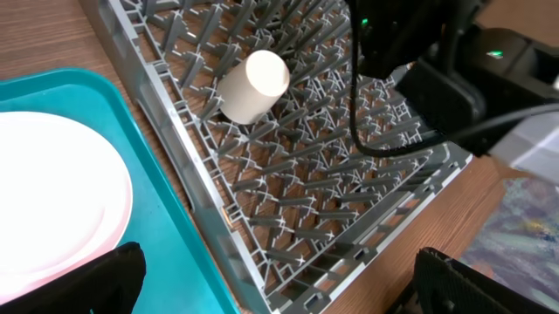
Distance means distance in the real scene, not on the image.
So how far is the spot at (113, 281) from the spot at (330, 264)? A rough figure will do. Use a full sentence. The Euclidean distance from the spot at (113, 281) to the spot at (330, 264) measures 0.36 meters.
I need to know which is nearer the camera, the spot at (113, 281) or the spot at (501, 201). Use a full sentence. Of the two, the spot at (113, 281) and the spot at (501, 201), the one nearest the camera is the spot at (113, 281).
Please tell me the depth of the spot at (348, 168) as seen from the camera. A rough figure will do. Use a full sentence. The distance from the camera to the spot at (348, 168) comes out to 0.45 meters.
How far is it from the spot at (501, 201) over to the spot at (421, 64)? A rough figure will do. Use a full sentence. As the crow flies, the spot at (501, 201) to the spot at (421, 64) is 0.84 meters.
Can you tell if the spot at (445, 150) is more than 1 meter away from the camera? No
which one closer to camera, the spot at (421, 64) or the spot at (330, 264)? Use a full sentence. Comparing the spot at (421, 64) and the spot at (330, 264), the smaller distance from the camera belongs to the spot at (421, 64).
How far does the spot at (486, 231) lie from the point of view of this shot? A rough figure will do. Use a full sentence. The camera sees the spot at (486, 231) at a depth of 0.87 meters.
